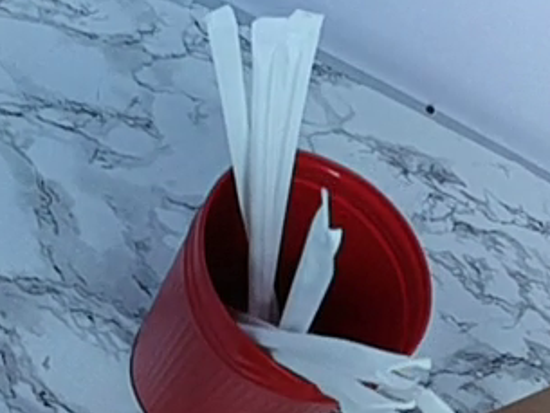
I'm trying to figure out if the point at (388,6) or the point at (44,215) is closer to the camera. Which?
a: the point at (44,215) b: the point at (388,6)
a
Does the point at (208,296) or the point at (35,320) sit farther from the camera?
a: the point at (208,296) b: the point at (35,320)
b
What's the depth to the point at (128,177)?
a: 167.8 centimetres b: 41.3 centimetres c: 83.3 centimetres
b
Distance, the point at (137,296) to the point at (44,215)?
a: 4.8 centimetres b: 8.0 centimetres
b
